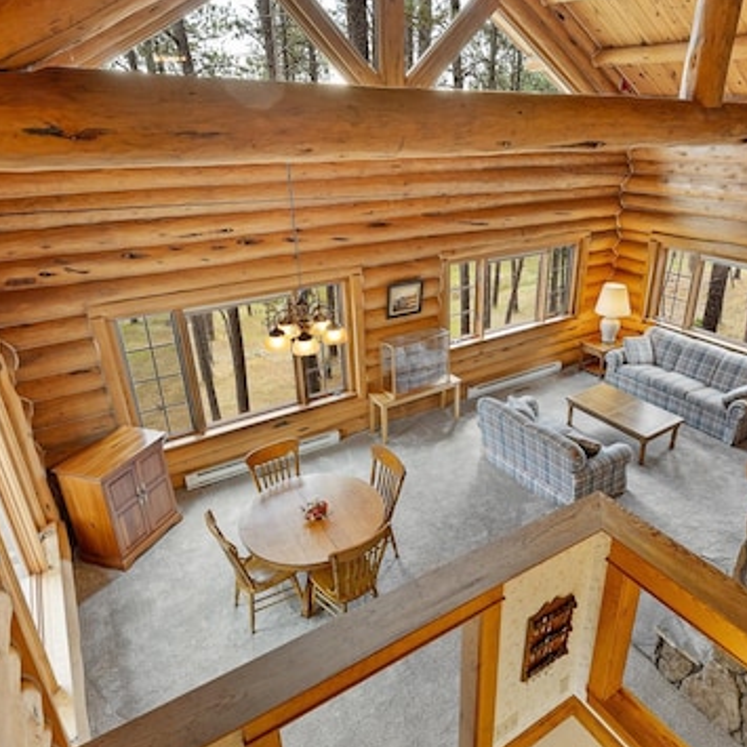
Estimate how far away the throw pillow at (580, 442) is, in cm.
504.3
